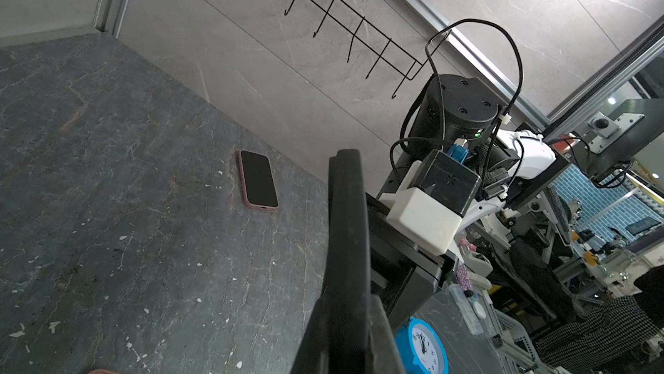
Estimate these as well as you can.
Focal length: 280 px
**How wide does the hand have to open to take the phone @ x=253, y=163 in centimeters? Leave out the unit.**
7

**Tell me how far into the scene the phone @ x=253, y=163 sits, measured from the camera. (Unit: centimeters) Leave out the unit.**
64

